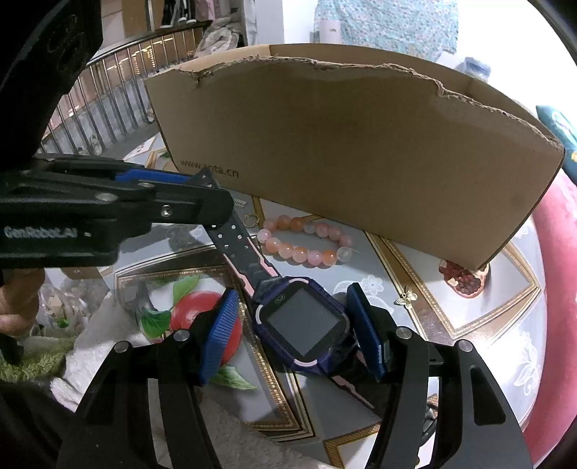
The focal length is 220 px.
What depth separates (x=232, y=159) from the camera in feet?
0.503

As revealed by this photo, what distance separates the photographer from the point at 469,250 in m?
0.113

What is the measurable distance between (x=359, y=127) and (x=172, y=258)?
14.6cm

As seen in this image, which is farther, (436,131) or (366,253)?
(366,253)

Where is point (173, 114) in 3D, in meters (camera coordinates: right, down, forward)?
(-0.097, -0.099, 0.139)

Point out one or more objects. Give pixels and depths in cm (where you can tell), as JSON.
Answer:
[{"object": "gold butterfly charm", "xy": [406, 298], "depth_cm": 11.8}, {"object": "patterned tablecloth", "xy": [469, 307], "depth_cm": 10.8}, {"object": "open cardboard box", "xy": [361, 144], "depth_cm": 10.1}, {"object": "pink bead bracelet", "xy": [307, 240]}, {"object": "purple smartwatch", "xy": [303, 321], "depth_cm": 10.1}, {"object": "small gold ring", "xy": [251, 219]}]

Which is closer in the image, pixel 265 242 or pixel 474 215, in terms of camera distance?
pixel 474 215

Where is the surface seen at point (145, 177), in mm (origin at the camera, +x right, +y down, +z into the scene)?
(-85, -34, 103)

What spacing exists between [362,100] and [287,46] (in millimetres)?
260

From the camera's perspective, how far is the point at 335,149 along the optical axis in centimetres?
11.1

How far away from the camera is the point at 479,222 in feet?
0.314

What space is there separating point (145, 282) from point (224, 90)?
14.0 centimetres

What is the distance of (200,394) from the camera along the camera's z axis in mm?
92

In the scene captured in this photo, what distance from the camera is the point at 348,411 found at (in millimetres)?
83

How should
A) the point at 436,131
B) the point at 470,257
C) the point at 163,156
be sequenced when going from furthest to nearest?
the point at 163,156, the point at 470,257, the point at 436,131

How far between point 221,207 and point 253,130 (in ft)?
0.181

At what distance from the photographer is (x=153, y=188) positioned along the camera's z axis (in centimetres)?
7.3

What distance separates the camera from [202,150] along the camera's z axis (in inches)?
6.26
